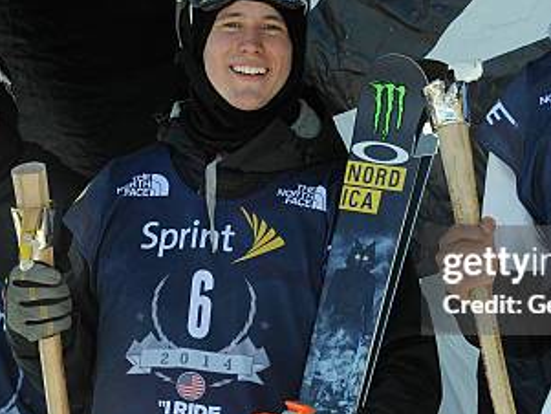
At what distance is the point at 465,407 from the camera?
3.30 meters

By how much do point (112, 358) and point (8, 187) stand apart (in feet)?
2.38

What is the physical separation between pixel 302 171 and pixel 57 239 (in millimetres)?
559

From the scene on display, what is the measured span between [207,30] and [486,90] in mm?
932

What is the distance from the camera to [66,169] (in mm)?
3571

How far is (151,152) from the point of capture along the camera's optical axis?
262 centimetres

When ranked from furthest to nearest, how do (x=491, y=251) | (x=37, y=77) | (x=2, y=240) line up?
(x=37, y=77) → (x=2, y=240) → (x=491, y=251)

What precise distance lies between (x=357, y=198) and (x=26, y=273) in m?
0.61

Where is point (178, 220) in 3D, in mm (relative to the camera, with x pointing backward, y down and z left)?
(-2523, 25, 178)

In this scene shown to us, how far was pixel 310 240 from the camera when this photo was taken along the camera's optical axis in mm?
2491

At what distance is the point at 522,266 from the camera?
2.33 metres

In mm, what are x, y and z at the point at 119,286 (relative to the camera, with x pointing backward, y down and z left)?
(-2525, 146, 285)

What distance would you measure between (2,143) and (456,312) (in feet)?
3.77

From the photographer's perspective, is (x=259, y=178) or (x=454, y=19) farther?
(x=454, y=19)

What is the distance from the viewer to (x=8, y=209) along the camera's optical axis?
307cm

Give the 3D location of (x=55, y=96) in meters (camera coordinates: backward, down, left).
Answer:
(-3.74, -0.30, 0.60)

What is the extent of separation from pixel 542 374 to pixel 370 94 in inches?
35.0

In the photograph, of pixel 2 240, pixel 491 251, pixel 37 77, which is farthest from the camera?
pixel 37 77

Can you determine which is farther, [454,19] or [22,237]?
[454,19]

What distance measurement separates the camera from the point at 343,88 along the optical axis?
344 centimetres

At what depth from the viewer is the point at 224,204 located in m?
2.52

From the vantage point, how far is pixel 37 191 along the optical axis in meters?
2.47

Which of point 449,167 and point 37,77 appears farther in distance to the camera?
point 37,77
